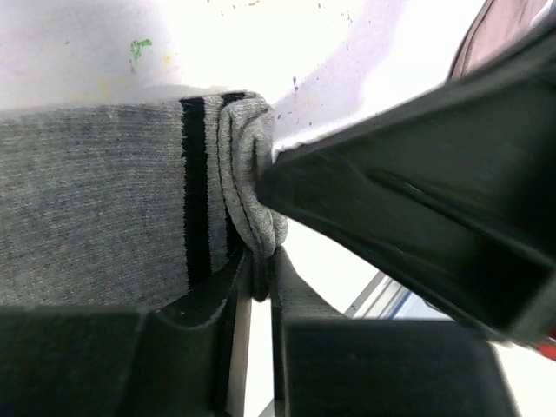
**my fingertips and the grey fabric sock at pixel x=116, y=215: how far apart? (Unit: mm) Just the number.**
65

